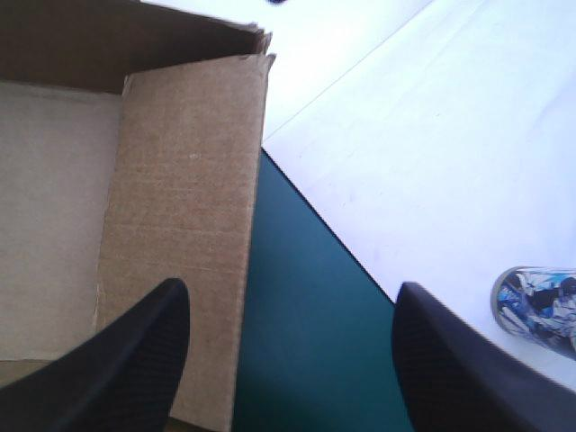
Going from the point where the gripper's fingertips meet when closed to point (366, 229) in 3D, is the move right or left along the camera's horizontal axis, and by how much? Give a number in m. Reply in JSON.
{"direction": "right", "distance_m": 0.059}

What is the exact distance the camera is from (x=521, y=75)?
14.35 inches

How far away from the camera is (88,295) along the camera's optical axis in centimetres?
29.7

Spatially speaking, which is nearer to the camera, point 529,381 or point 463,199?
point 529,381

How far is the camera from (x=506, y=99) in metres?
0.361

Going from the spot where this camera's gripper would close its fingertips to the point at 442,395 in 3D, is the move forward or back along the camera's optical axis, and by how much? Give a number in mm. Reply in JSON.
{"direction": "back", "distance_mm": 33}

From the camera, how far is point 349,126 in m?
0.342

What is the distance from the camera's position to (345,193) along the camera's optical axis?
336mm

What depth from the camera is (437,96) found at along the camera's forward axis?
1.160 ft

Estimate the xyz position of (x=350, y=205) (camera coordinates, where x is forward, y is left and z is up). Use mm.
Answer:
(336, -48, -8)

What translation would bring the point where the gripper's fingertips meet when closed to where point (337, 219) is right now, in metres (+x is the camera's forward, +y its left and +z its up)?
(0.211, -0.036, 0.014)

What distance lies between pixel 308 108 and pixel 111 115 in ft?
0.463

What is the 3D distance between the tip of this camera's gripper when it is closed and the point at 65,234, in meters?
0.231

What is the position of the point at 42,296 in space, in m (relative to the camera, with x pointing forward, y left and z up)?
(0.294, 0.160, -0.066)

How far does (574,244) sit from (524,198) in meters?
0.055

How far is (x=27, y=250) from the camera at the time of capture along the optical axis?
11.62 inches

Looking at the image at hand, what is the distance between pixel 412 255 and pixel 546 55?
0.661ft

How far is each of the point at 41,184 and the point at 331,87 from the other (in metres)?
0.216

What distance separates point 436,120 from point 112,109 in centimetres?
24.2

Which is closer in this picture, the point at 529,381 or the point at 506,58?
the point at 529,381

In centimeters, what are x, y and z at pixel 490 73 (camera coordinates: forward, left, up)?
(36.1, -16.4, 9.8)

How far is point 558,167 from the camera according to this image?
36.1 centimetres

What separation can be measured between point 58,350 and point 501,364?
29.2cm

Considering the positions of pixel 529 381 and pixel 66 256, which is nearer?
pixel 529 381

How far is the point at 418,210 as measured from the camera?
343mm
